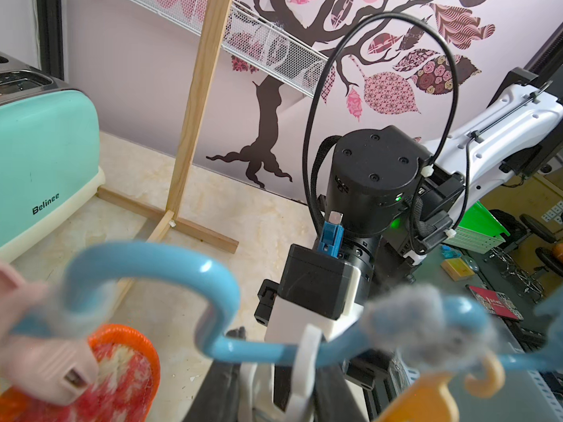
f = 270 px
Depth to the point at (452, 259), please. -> 33.7 in
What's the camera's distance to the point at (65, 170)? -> 15.2 in
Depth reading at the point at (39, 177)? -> 13.6 in
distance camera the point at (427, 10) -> 21.8 in
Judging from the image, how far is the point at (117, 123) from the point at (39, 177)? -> 16.0 in
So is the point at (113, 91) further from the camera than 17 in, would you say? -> Yes
